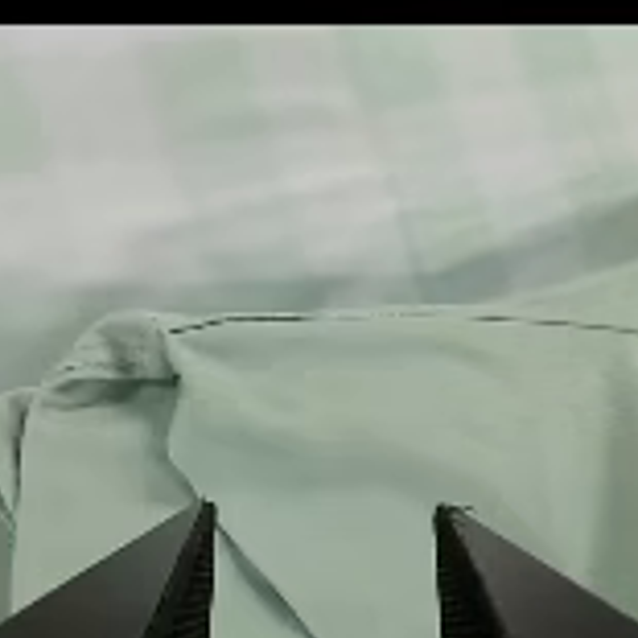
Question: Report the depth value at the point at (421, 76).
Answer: 390mm

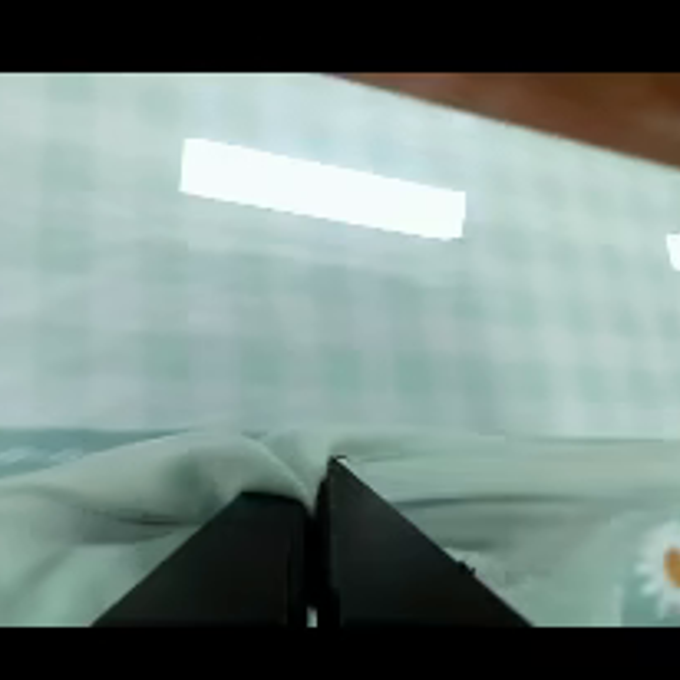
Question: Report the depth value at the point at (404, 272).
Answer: 747mm

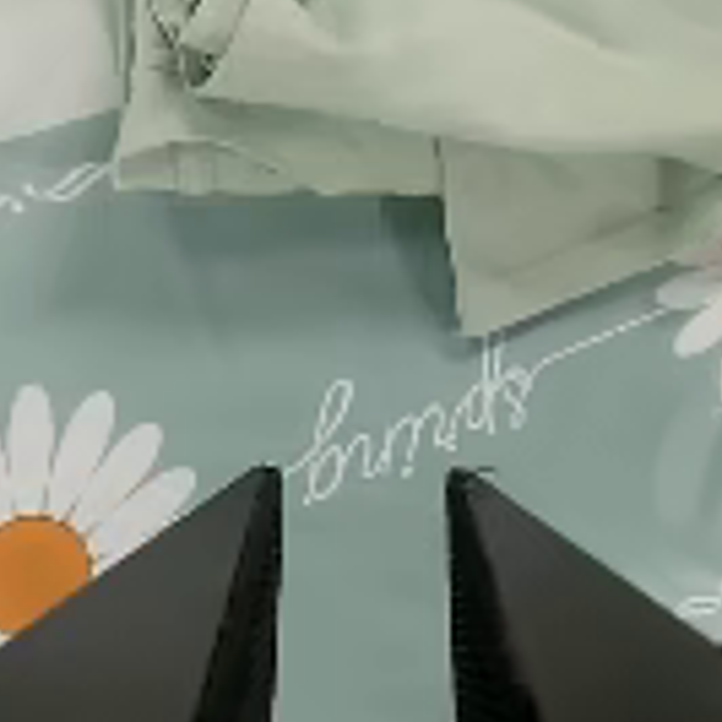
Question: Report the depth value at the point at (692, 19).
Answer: 506mm

